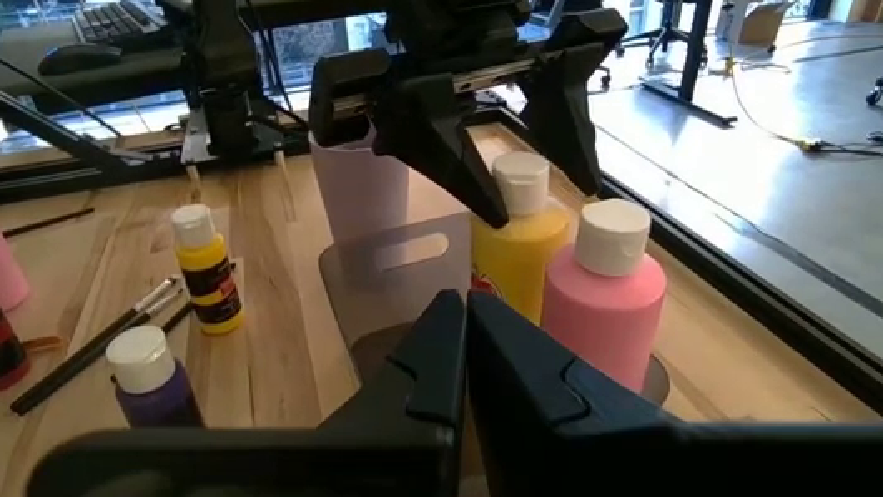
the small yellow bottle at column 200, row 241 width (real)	3.3 centimeters
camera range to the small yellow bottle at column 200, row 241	37.5 centimeters
